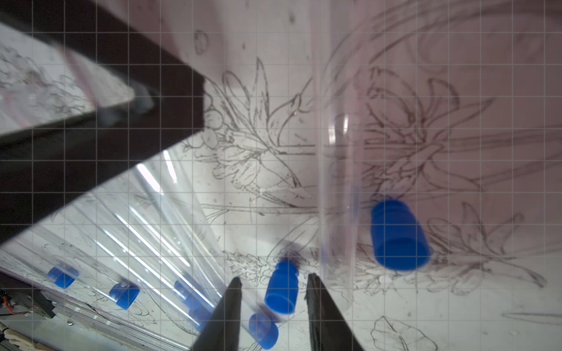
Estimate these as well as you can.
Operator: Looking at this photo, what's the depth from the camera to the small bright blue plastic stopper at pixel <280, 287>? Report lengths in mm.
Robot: 97 millimeters.
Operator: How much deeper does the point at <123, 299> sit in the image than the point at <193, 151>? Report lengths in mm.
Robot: 88 millimeters.
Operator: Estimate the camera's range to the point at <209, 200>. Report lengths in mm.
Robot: 103 millimeters.
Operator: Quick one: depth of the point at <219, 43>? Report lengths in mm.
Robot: 65 millimeters.
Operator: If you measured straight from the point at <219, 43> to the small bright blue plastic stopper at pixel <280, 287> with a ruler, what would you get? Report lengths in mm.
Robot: 95 millimeters.
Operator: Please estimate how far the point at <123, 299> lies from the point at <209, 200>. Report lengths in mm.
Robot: 154 millimeters.
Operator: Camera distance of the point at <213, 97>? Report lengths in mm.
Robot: 75 millimeters.
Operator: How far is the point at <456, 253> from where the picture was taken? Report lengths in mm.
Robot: 84 millimeters.
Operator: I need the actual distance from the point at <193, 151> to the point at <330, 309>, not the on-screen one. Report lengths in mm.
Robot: 79 millimeters.
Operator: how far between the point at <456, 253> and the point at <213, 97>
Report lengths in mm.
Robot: 109 millimeters.
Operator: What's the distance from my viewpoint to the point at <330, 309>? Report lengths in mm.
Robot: 74 millimeters.
